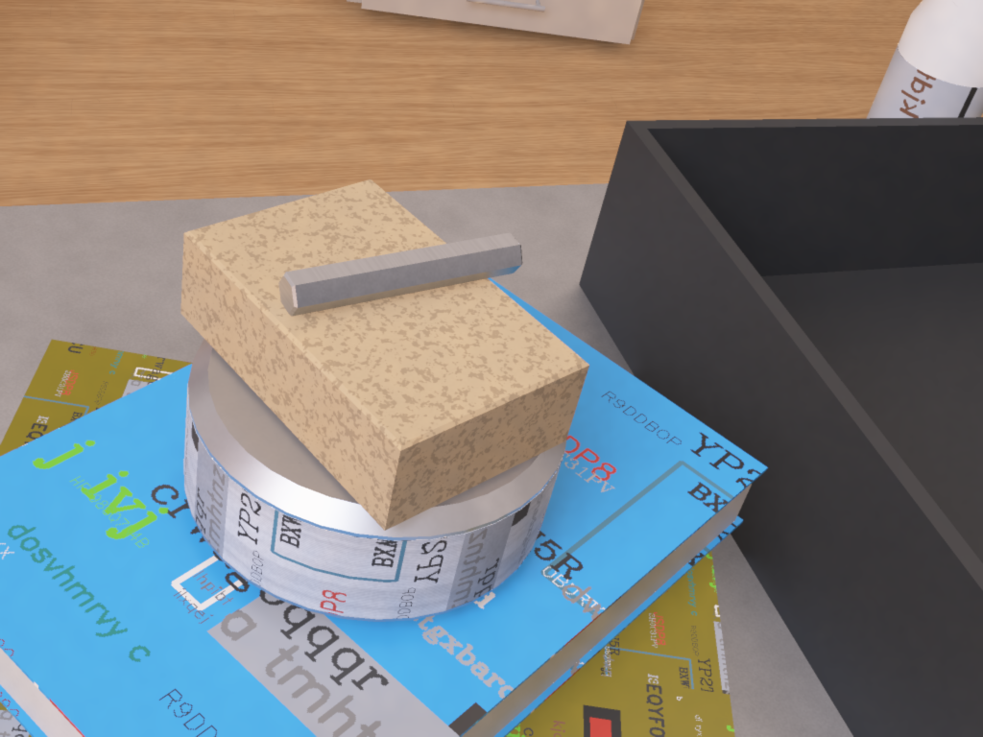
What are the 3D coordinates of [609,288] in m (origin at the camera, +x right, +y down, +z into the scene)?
(0.045, -0.030, 0.484)

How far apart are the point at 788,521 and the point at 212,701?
0.650 feet

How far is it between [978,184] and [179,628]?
0.41m

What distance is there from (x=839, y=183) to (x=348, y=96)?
5.996ft

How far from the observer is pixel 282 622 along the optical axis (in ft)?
0.89

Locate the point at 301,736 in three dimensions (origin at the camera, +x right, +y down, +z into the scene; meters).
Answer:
(-0.037, 0.073, 0.251)

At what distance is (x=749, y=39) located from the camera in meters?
2.76

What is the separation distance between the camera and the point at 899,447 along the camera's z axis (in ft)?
1.52

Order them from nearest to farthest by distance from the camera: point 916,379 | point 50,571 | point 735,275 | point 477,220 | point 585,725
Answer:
point 50,571, point 585,725, point 735,275, point 916,379, point 477,220

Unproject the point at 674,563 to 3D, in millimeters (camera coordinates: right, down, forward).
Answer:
(47, 50, 324)

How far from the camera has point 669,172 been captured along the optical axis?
0.44 metres

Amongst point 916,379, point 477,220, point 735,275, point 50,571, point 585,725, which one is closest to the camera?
point 50,571

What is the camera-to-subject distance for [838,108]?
2.58 meters

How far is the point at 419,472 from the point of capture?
0.797 feet

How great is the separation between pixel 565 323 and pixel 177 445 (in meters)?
0.21

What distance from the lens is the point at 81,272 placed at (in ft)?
1.50

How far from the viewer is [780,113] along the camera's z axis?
99.16 inches

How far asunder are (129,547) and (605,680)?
0.11m

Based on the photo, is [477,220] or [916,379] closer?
[916,379]

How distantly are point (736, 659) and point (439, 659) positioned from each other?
13.8 centimetres

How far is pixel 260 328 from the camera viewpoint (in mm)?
259

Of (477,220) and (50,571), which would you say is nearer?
(50,571)
